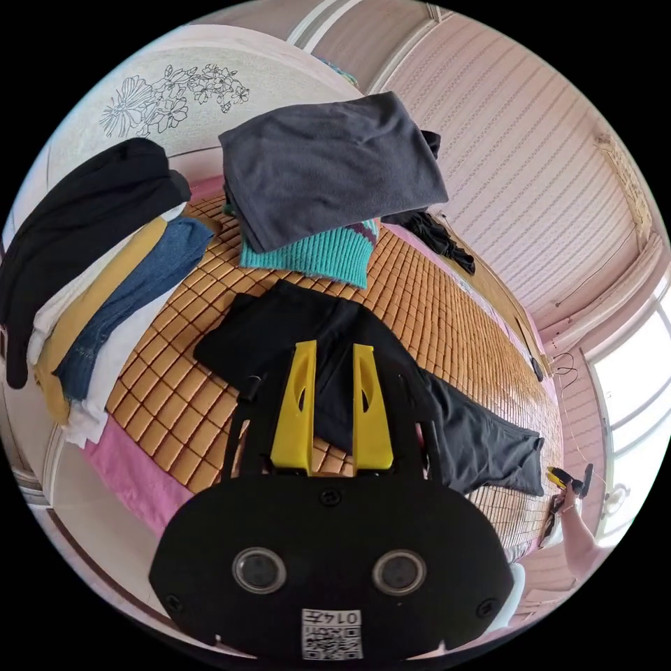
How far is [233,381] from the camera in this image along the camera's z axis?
0.665 ft

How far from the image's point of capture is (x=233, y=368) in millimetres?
208

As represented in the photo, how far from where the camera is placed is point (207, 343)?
0.681 feet

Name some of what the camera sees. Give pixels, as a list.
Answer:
- soft charcoal garment (328,168)
- white headboard (175,91)
- teal ribbed knit (314,255)
- pants (335,363)
